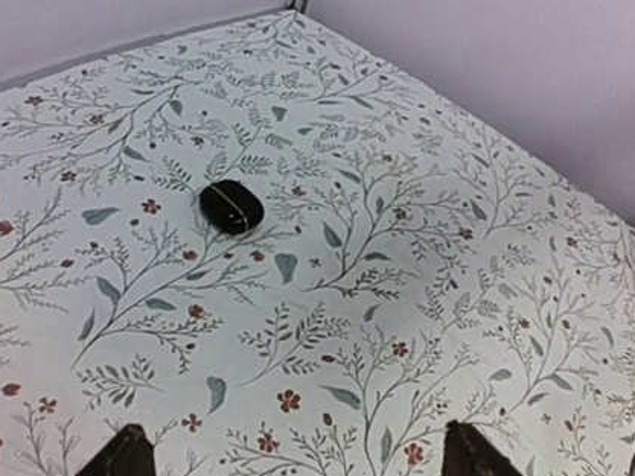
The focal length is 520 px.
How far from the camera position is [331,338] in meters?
0.391

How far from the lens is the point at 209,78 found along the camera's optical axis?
0.590 metres

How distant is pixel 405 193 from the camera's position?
1.795 feet

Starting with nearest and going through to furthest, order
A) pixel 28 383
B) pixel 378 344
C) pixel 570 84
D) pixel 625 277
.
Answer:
pixel 28 383 → pixel 378 344 → pixel 625 277 → pixel 570 84

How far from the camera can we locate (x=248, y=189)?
479 millimetres

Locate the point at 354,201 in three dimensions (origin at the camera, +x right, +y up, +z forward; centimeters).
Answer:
(3.6, 3.6, 51.1)

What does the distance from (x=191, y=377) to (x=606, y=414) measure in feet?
1.193

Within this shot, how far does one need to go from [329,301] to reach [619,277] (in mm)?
387

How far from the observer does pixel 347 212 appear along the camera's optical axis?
1.632ft

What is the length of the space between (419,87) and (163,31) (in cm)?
38.0

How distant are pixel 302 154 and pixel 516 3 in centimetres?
41.8

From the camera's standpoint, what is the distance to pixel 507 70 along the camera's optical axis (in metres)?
0.725

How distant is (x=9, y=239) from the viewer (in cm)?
35.4

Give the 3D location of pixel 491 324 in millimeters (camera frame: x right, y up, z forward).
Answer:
(157, -80, 451)

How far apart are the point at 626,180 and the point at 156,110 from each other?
0.662 metres

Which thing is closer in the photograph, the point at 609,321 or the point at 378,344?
the point at 378,344

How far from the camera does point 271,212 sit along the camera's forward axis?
46.5 cm

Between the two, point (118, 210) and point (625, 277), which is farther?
point (625, 277)

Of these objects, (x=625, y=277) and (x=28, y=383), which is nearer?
(x=28, y=383)

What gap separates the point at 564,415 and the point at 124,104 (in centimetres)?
52.2

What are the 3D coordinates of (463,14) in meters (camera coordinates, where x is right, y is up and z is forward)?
(0.227, 0.338, 0.723)

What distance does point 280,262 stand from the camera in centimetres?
42.8

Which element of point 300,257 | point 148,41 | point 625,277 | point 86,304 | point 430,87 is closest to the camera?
point 86,304
